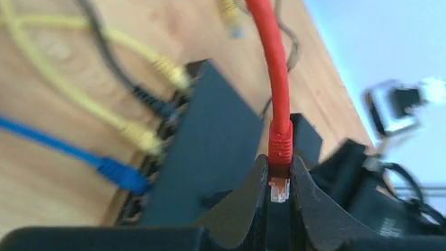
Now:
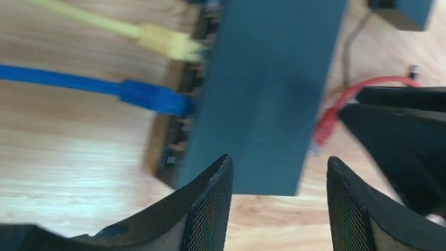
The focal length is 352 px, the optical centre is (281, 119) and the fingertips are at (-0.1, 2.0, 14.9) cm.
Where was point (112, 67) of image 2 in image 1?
[96, 148]
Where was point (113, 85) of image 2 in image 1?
[96, 158]
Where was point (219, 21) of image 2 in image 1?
[177, 128]
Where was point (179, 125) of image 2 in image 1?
[135, 202]
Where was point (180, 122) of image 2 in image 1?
[137, 200]
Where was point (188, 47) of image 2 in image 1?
[152, 143]
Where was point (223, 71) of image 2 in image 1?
[174, 164]
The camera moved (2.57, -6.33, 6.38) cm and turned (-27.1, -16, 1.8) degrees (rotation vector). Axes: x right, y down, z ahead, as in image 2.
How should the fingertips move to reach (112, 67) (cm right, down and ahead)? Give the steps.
In image 1: (96, 148)
Lens distortion: small
Corrected for the turn = (96, 148) rotated by (27.1, 16, -1.8) degrees = (199, -17)
Disparity in x = 199 - 112 = 87 px
Pixels from centre = 199 - 281 = -82 px
Depth = (focal length · move right - pixels from centre · move ahead) / disparity = (352 · 2.57 - (-82) · 6.38) / 87 = (904.64 - (-523.16)) / 87 = 1427.8 / 87 = 16.4 cm
Right of the camera = (x - centre x) · depth / focal length = (112 - 281) · 16.4 / 352 = -7.9 cm
Down from the camera = (y - centre y) · depth / focal length = (67 - 119) · 16.4 / 352 = -2.4 cm
From the fingertips = (right, down, depth) - fingertips = (-7.9, -2.4, 16.4) - (-0.1, 2.0, 14.9) = (-7.8, -4.4, 1.5) cm
Between the fingers? no
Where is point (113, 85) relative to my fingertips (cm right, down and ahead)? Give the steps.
In image 1: (96, 158)
Lens distortion: small
Corrected for the turn = (96, 158) rotated by (27.1, 16, -1.8) degrees = (201, -7)
Disparity in y = -7 - 85 = -92 px
Pixels from centre = -7 - 119 = -126 px
Depth = (focal length · move down - pixels from centre · move ahead) / disparity = (352 · (-6.33) - (-126) · 6.38) / (-92) = (-2228.16 - (-803.88)) / (-92) = -1424.28 / (-92) = 15.5 cm
Right of the camera = (x - centre x) · depth / focal length = (113 - 281) · 15.5 / 352 = -7.4 cm
Down from the camera = (y - centre y) · depth / focal length = (85 - 119) · 15.5 / 352 = -1.5 cm
From the fingertips = (right, down, depth) - fingertips = (-7.4, -1.5, 15.5) - (-0.1, 2.0, 14.9) = (-7.3, -3.5, 0.6) cm
Between the fingers? no
